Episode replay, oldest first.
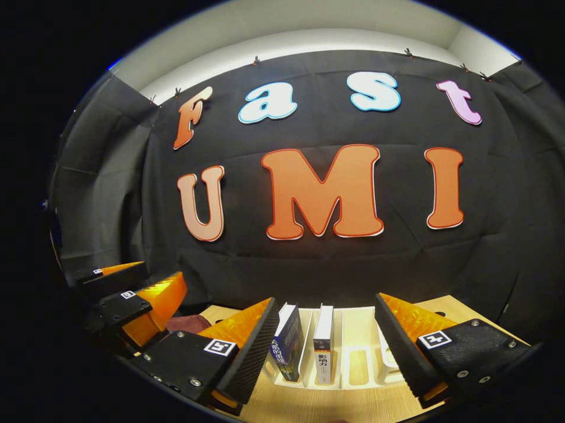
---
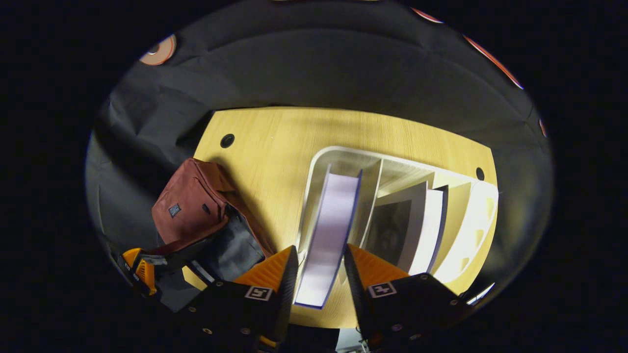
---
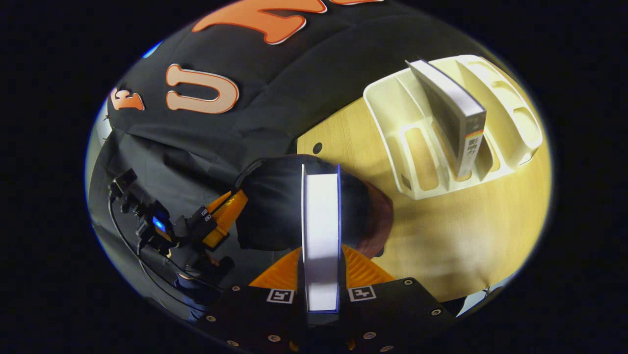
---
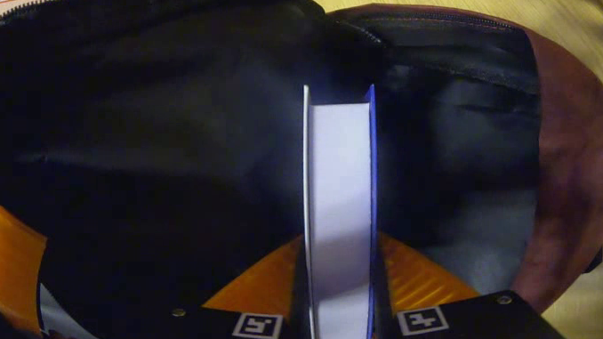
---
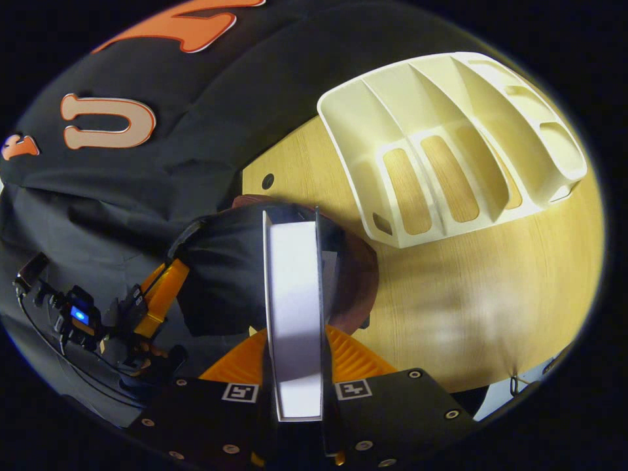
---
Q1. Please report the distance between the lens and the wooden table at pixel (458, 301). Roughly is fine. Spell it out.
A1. Ten inches

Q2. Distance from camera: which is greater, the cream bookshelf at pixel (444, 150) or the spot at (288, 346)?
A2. The cream bookshelf at pixel (444, 150)

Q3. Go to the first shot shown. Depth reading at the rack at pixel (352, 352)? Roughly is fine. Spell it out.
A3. Fifteen inches

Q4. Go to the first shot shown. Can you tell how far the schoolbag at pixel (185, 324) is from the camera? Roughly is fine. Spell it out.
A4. Eighteen inches

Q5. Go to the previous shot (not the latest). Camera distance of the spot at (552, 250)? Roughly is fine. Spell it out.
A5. Five inches

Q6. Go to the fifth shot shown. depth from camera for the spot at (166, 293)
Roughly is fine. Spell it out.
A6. Seven inches

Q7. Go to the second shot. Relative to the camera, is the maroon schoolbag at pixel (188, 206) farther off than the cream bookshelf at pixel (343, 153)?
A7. Yes

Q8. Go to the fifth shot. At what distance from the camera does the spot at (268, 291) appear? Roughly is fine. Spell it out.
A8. Five inches

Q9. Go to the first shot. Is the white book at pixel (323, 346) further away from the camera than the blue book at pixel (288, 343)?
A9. No

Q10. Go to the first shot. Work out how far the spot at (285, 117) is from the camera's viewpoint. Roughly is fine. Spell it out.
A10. Twenty-four inches

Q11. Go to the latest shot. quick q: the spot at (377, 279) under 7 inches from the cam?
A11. No

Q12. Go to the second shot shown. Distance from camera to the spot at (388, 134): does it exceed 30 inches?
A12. No

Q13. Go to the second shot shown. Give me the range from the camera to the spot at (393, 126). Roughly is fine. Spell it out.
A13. Fifteen inches

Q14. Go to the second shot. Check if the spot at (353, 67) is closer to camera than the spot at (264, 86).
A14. Yes

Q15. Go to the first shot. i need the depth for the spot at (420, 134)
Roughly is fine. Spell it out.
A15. Eighteen inches

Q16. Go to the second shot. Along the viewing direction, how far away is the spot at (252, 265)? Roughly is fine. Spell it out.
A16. Twelve inches

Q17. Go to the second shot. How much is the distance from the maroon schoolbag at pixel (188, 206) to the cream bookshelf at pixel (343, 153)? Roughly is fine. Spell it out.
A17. Fifteen inches

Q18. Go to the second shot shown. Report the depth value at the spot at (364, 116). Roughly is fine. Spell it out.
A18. Sixteen inches

